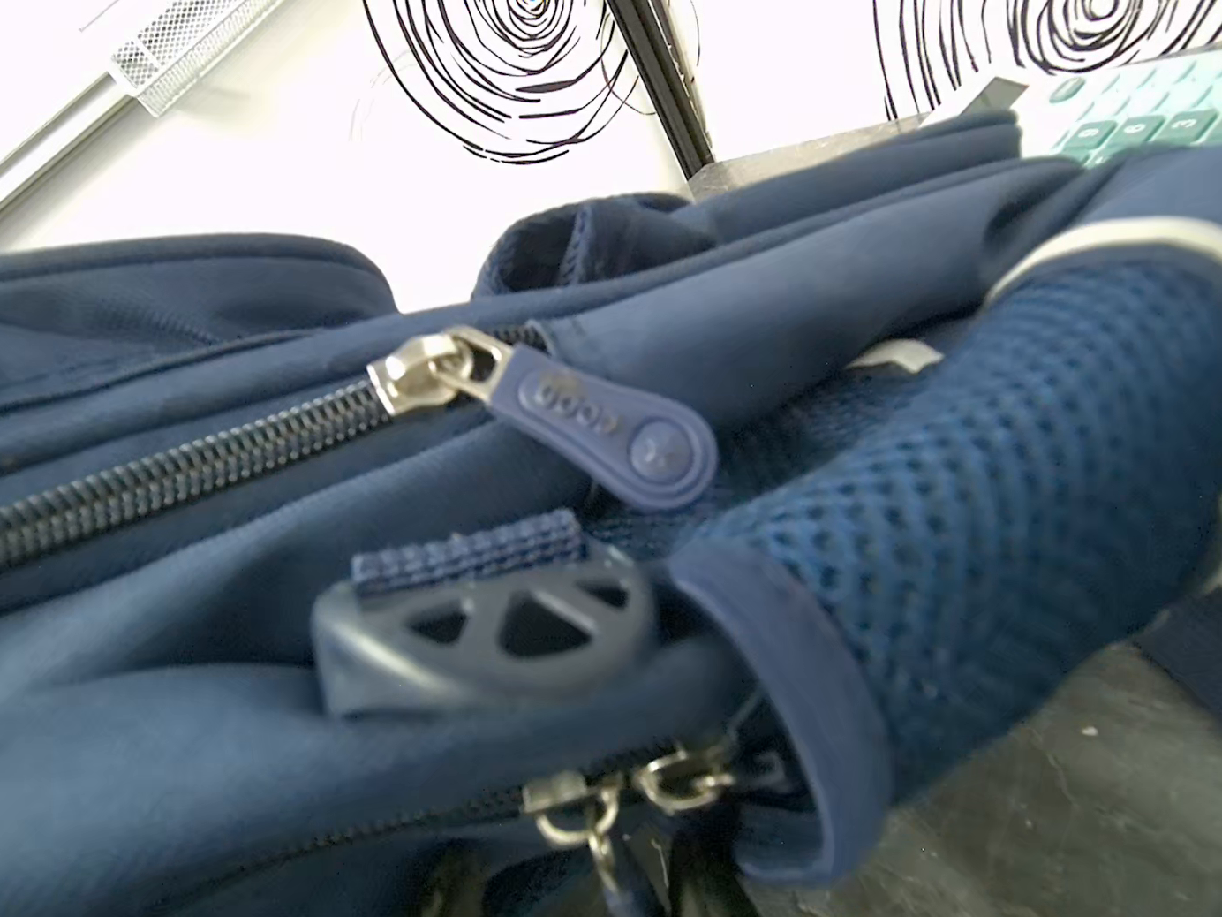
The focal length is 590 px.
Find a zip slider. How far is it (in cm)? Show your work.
Pixel: (639, 439)
Endpoints: (392, 353), (712, 476)
Size in the image = √((712 − 392)² + (476 − 353)²) = 343 px
True size ≈ 5.1 cm
Depth = focal length × true size ÷ size in the image = 590 × 5.1 ÷ 343 = 8.8 cm
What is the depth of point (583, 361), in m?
0.094
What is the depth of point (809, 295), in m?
0.094
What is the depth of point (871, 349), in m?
0.101
